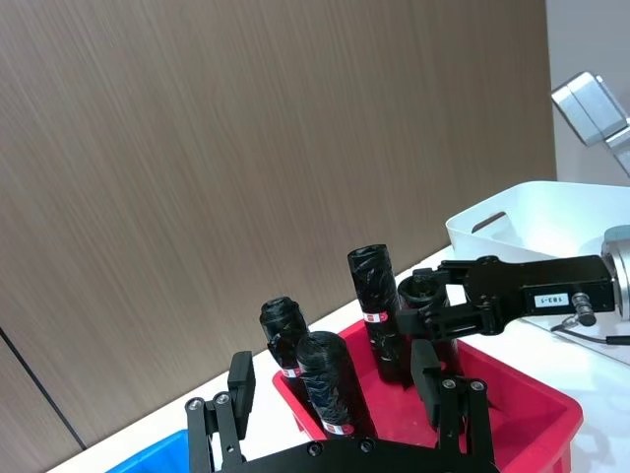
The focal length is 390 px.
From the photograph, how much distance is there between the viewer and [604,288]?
0.848 ft

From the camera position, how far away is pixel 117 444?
1.648ft

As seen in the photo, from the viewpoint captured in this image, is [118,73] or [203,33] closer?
[118,73]

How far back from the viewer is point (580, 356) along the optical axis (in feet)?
1.402

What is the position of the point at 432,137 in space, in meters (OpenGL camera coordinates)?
(0.205, 0.165, -0.682)

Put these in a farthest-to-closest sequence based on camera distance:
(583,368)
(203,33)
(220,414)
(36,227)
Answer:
(203,33) → (36,227) → (583,368) → (220,414)

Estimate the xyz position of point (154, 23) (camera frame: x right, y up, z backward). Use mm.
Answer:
(-195, 249, -461)

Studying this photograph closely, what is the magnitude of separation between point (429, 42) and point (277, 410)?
0.609m

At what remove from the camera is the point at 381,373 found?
18.25 inches

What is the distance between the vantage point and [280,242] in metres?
0.587

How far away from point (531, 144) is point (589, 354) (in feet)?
1.679

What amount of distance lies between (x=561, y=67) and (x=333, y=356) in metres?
0.785

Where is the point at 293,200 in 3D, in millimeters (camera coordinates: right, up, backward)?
(-34, 46, -585)

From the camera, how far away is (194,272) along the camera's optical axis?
536 millimetres

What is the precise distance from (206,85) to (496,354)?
494 mm

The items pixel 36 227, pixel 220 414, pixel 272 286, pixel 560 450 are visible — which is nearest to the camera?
pixel 220 414

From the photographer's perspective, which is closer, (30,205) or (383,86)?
(30,205)

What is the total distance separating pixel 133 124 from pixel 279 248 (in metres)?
0.257

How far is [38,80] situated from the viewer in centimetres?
42.2

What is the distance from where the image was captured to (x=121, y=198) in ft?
1.570

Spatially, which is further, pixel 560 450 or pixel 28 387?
pixel 28 387

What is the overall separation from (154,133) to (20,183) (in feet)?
0.509

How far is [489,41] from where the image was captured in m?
0.699
